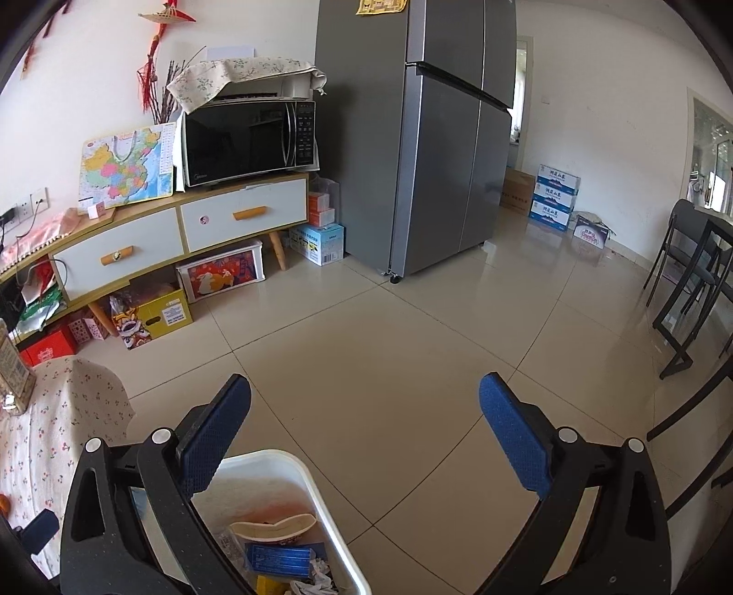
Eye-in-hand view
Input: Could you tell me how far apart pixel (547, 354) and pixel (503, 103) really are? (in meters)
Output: 1.151 m
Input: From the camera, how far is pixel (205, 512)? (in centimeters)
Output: 26.1 cm
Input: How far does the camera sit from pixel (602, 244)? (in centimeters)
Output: 184.7 cm
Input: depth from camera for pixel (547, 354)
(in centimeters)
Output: 77.8 cm
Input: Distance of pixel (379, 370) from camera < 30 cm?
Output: Nope
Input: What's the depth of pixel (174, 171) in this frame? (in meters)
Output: 0.729 m
